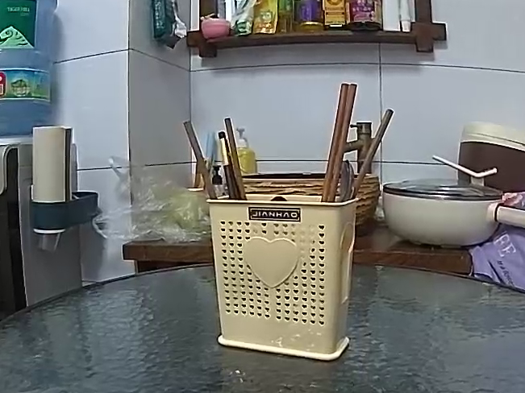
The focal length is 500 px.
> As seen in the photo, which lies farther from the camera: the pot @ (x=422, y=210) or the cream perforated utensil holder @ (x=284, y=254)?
the pot
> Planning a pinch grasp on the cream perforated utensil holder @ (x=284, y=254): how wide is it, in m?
approximately 0.135 meters
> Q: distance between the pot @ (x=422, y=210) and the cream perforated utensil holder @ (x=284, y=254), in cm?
approximately 61.8 centimeters
